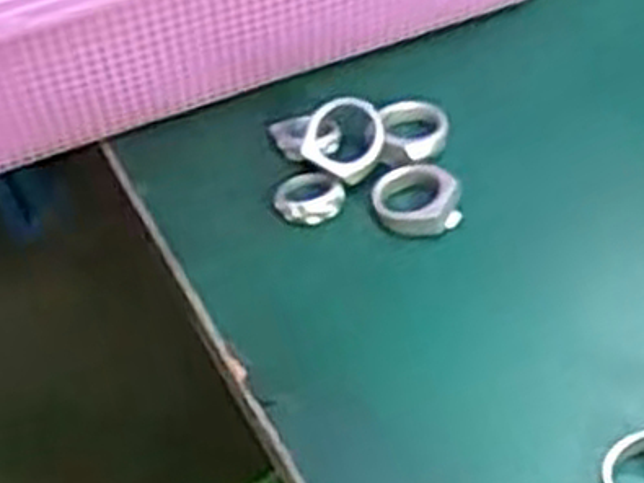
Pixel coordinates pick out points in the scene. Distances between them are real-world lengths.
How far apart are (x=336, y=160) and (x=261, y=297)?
0.190 feet

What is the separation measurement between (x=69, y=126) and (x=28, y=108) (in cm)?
2.2

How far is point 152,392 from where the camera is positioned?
1.44 metres

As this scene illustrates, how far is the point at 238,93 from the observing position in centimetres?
45.9

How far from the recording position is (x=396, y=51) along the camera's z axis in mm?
472

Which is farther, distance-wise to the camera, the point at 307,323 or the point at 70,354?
the point at 70,354

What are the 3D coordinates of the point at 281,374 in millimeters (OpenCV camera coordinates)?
(-12, 40, 373)

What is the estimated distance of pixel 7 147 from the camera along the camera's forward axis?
16.63 inches

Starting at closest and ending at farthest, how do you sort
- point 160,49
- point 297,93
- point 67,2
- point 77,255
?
point 67,2
point 160,49
point 297,93
point 77,255

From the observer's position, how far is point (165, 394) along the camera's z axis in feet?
4.72

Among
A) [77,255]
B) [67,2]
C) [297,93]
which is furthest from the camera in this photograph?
[77,255]

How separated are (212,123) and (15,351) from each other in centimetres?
101.1

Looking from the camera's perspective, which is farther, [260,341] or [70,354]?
[70,354]

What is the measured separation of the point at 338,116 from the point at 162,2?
0.260 feet

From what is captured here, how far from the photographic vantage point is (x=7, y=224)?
134.0 cm

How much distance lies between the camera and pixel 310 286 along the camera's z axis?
1.302 feet

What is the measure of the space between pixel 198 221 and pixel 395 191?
0.222ft

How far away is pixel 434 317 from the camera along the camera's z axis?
38.2cm

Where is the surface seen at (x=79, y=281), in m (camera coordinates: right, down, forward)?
(-0.267, 0.045, 1.381)

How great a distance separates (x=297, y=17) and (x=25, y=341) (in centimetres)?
104.0

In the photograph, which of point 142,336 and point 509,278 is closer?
point 509,278

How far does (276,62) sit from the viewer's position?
1.485 ft

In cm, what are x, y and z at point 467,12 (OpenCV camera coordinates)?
(5.6, -8.8, 47.2)
